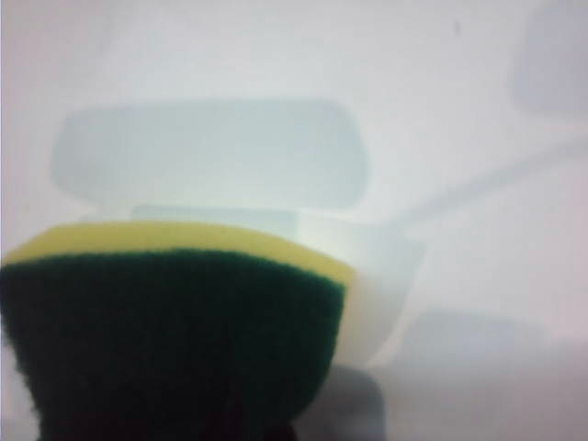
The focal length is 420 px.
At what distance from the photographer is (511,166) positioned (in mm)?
80

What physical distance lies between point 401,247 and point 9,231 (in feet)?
0.329

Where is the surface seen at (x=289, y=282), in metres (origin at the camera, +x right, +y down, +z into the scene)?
(-0.002, 0.014, 0.091)

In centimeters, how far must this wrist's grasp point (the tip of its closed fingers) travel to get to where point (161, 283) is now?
3.2

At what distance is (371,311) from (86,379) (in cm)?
6.8

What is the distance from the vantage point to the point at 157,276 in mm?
97

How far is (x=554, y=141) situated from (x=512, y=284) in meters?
0.028

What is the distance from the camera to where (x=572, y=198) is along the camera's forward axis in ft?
0.256

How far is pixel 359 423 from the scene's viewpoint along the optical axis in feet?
0.295

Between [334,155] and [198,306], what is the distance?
0.150 feet

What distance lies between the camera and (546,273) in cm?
8.0

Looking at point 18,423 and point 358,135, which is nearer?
point 358,135

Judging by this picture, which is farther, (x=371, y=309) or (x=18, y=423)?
(x=18, y=423)

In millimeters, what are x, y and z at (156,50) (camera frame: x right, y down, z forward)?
(-33, -39, 97)

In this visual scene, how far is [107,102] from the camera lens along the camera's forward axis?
0.101 meters

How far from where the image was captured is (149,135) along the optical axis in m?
0.099

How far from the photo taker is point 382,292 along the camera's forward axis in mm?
87

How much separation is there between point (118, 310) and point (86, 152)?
0.129 ft

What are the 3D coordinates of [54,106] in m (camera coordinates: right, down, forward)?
(-0.061, -0.028, 0.105)

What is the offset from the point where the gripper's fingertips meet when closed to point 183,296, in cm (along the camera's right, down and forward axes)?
(-1.8, -1.9, 0.0)

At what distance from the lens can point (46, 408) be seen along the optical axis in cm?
10.3

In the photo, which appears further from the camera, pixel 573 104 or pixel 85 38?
pixel 85 38

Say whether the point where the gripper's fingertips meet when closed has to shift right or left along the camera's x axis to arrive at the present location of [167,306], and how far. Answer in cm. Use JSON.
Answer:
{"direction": "left", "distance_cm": 2.1}

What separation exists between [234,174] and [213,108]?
0.051 ft
